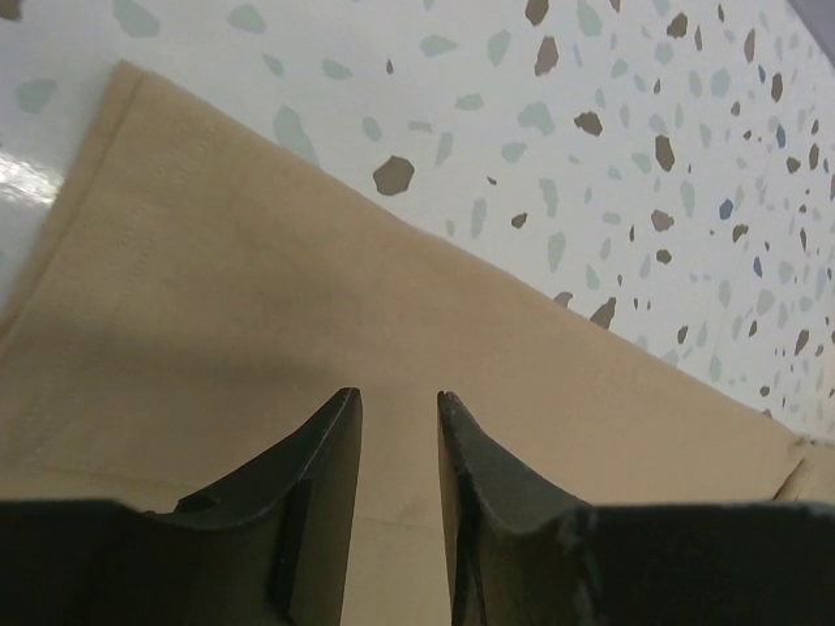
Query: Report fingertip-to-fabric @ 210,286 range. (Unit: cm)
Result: Approximately 7.8 centimetres.
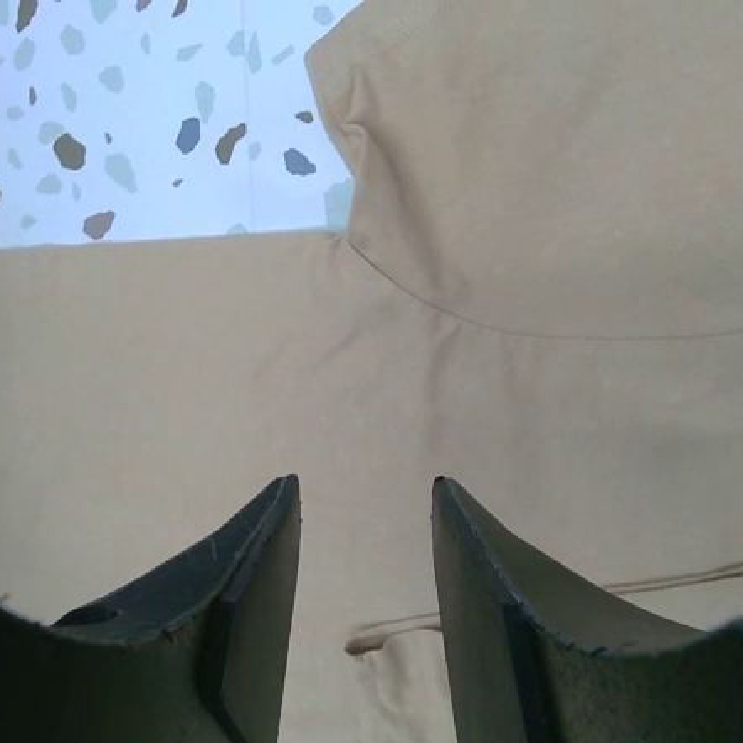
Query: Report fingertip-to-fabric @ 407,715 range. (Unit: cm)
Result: Approximately 17.9 centimetres.
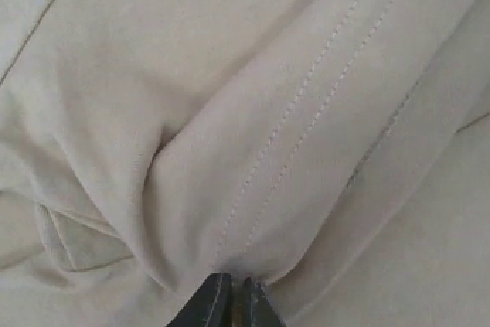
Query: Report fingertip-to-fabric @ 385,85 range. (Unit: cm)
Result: Approximately 6.5 centimetres.
